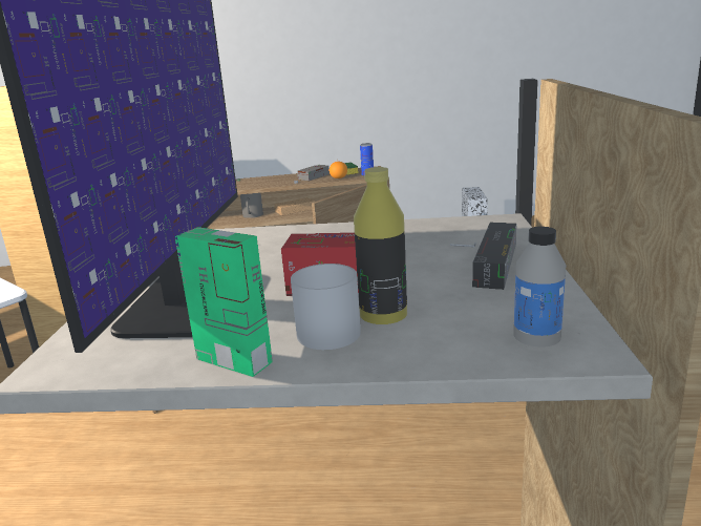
I want the one farther from the camera, the spot at pixel (487, 238) or the mug near (326, 307). Answer in a sentence.
The spot at pixel (487, 238), it's more distant.
How far back from the lens is the box near (226, 298)? Tell me briefly.
Looks like 65.3 centimeters.
In this picture, how far from the camera is the spot at pixel (682, 124)? Tell me briefly.
59.8 centimeters from the camera.
Taking the bottle near (539, 290) as the reference, how far behind it is the spot at pixel (380, 425) in depth? Answer in a sentence.
The spot at pixel (380, 425) is farther by 141.5 centimeters.
The spot at pixel (317, 324) or the spot at pixel (87, 240): which one is nearer the camera? Answer in a sentence.
It's the spot at pixel (87, 240).
Quick check: how far is the mug near (326, 307) from the bottle near (539, 290)? Answer in a sentence.
I'd say 24.8 centimeters.
is the camera less than 100 centimeters away from the spot at pixel (208, 237)
Yes.
How far does the spot at pixel (347, 293) lie from the point of view of this shot? Tell me briefly.
Estimated at 71.1 centimeters.
